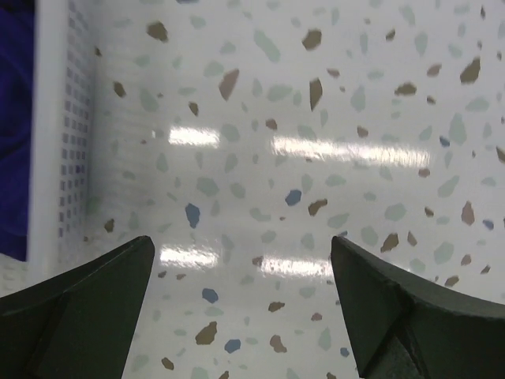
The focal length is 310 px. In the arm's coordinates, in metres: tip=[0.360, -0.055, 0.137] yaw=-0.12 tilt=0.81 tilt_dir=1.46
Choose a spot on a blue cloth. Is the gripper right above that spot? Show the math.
Blue cloth: pixel (16, 17)
Going straight down, the gripper lands at: (248, 215)
Gap right in the image ≈ -0.170 m
Gap up in the image ≈ 0.150 m
Image right, in the arm's axes = (cos(yaw), sin(yaw)) = (cos(-0.12), sin(-0.12)) = (0.993, -0.120)
Image up, in the arm's axes = (-sin(yaw), cos(yaw)) = (0.120, 0.993)
Move = gap right * image right + gap up * image up = -0.170 * (0.993, -0.120) + 0.150 * (0.120, 0.993) = (-0.151, 0.169) m
Target = tip + move = (0.360, -0.055) + (-0.151, 0.169) = (0.209, 0.114) m
Distance to move = sqrt((-0.151)^2 + 0.169^2) = 0.227 m
Lined up (within 0.02 m)? 0.227 >= 0.02, so no
